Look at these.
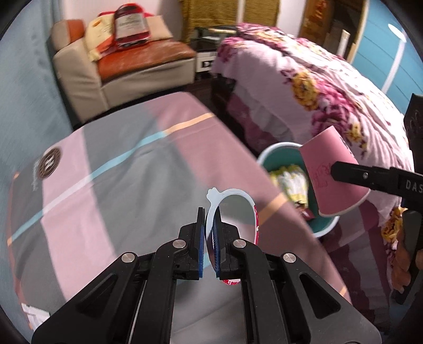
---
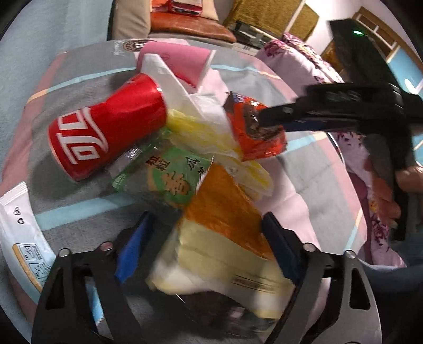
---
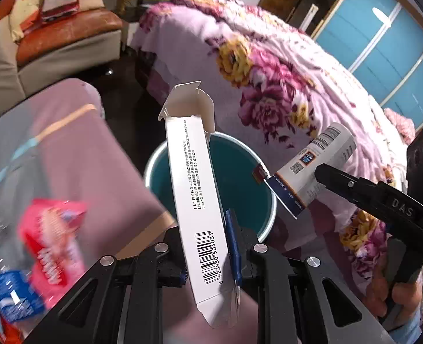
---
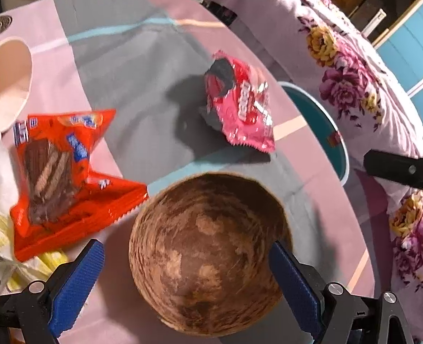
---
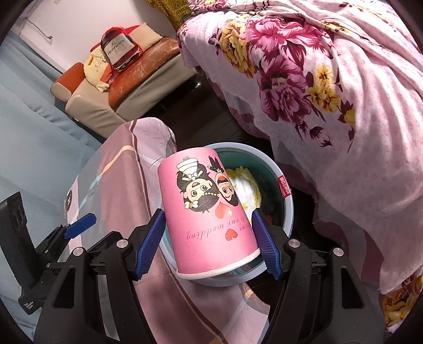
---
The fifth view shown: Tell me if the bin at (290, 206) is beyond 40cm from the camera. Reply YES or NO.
NO.

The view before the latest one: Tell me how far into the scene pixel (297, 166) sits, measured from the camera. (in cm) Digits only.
23.4

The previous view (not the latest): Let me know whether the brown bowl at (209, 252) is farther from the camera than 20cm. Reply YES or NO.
NO.

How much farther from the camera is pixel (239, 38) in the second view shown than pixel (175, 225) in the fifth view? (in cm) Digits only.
112.5

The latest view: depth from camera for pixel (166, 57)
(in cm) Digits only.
84.1

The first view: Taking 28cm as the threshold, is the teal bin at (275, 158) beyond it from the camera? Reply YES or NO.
YES.

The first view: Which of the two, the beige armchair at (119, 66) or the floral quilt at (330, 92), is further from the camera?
beige armchair

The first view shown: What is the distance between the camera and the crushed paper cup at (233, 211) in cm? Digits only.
14.3

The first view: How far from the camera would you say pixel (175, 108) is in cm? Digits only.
32.5

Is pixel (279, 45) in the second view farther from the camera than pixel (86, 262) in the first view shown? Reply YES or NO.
YES.

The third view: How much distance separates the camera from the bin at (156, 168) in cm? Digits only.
28.4

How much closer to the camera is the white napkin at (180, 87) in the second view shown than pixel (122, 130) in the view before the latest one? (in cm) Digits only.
2.1

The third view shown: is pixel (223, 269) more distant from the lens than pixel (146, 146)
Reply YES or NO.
NO.

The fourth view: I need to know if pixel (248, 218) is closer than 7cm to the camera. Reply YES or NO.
NO.

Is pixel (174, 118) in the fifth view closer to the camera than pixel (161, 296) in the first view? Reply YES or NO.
NO.

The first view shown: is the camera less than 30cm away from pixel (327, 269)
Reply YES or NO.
YES.

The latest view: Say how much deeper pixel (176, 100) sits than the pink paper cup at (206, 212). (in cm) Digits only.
113.5

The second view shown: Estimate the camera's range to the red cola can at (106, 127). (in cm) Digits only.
8.6

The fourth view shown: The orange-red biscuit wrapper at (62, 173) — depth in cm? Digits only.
9.1

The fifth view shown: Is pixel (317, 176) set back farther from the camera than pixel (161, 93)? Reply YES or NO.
NO.

